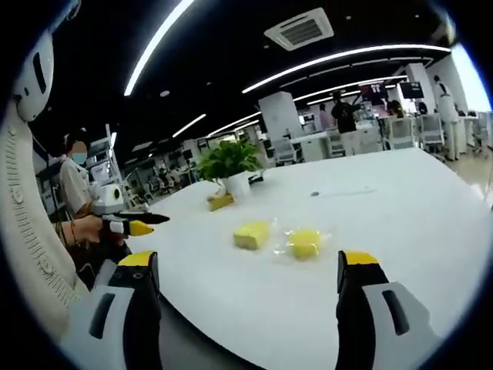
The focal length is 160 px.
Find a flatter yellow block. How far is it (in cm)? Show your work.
Location: (250, 237)
Endpoints: (233, 235), (269, 235)
Apparent size = 269 - 233 = 36 px
Actual size ≈ 10.2 cm
Depth = focal length × actual size / apparent size = 160 × 10.2 / 36 = 45.3 cm
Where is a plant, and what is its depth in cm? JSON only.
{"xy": [226, 161], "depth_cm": 80.0}
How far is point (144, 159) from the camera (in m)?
5.084
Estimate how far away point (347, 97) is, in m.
4.680
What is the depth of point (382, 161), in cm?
65.5
